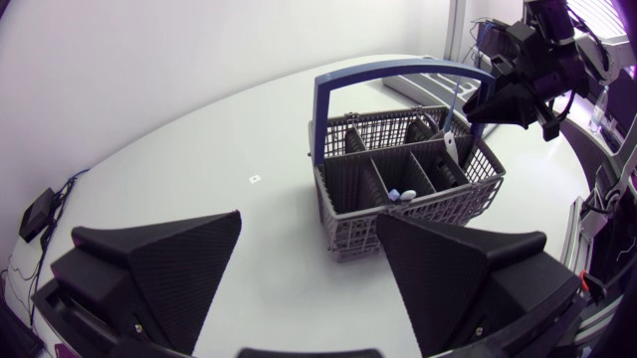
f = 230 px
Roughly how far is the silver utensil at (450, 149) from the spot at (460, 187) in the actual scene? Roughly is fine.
Somewhere around 74 mm.
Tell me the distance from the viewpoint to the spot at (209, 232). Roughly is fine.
It's roughly 75 mm from the lens.
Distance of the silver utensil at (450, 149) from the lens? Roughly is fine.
Its depth is about 253 mm.
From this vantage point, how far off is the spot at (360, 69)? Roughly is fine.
180 mm.
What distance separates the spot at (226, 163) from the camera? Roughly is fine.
The depth is 422 mm.
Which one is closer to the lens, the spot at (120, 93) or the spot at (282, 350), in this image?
The spot at (282, 350), by the look of it.
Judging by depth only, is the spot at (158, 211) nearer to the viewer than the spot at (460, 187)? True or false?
false
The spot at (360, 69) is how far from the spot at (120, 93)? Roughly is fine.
That's roughly 638 mm.
